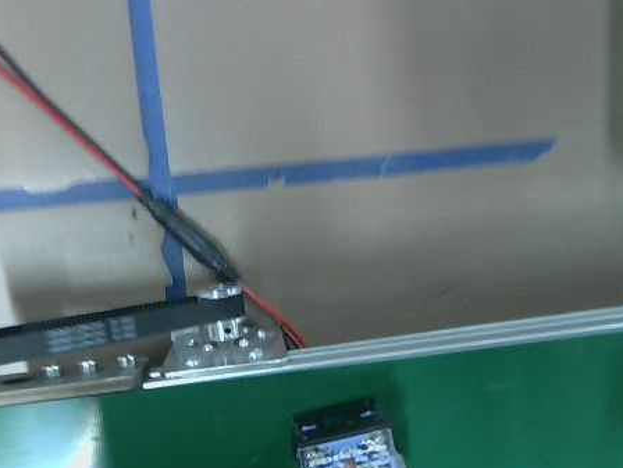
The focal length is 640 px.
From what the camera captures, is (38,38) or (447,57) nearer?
(38,38)

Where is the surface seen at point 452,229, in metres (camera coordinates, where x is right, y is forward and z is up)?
(0.068, 0.319, 0.002)

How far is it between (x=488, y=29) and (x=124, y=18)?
16.8 cm

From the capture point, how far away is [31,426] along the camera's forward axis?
229 millimetres

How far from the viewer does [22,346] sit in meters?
0.236

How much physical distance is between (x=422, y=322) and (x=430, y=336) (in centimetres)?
6.0

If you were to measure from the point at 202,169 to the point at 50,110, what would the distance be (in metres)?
0.074

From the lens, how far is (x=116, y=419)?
0.765 ft

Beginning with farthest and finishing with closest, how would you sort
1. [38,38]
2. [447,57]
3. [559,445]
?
1. [447,57]
2. [38,38]
3. [559,445]

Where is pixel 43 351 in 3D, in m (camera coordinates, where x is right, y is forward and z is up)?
(-0.102, 0.238, -0.045)

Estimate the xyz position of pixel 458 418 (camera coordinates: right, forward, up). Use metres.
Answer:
(0.056, 0.249, -0.071)

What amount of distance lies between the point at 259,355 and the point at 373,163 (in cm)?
11.3

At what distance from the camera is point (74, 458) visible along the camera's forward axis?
0.233 m

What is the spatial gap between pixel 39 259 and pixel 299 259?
0.123 metres

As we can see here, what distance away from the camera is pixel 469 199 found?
0.318m

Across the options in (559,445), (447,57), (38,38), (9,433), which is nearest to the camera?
(9,433)

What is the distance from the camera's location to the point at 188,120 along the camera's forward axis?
299 mm

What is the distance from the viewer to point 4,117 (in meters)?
0.288

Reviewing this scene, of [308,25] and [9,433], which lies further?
[308,25]

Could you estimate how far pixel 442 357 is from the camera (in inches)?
9.69

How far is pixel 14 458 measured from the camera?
0.753 feet

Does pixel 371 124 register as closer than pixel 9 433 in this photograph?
No

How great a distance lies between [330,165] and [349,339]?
85 millimetres
